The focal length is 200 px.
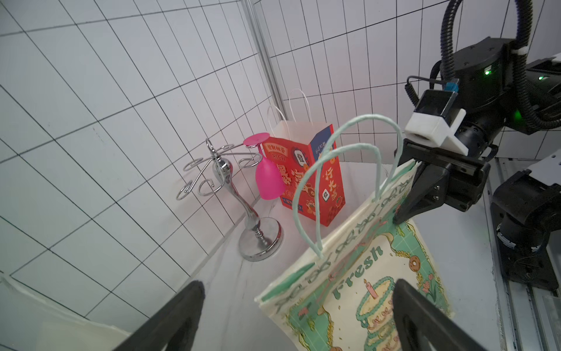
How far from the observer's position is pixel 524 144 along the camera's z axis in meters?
0.56

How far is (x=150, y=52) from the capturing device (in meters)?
0.49

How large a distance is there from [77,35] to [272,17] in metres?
0.54

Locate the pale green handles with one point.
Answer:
[337, 152]

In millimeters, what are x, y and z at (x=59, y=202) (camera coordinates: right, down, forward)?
(-464, 49, 395)

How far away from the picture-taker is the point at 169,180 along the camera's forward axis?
0.56 meters

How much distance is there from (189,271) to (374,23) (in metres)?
0.90

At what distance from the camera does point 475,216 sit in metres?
0.49

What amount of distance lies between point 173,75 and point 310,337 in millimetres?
634

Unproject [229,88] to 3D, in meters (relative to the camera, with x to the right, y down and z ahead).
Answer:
(-0.213, -0.289, 0.688)

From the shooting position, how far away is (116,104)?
45.0 cm

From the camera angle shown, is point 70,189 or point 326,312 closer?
point 326,312

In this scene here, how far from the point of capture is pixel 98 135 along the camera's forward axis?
1.414ft

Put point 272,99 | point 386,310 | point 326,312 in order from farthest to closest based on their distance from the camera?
point 272,99
point 326,312
point 386,310

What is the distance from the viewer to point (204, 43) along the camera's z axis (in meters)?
0.60

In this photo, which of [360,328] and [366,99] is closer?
[360,328]

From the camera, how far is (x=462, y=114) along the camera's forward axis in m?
0.20

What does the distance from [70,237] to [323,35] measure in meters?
0.82
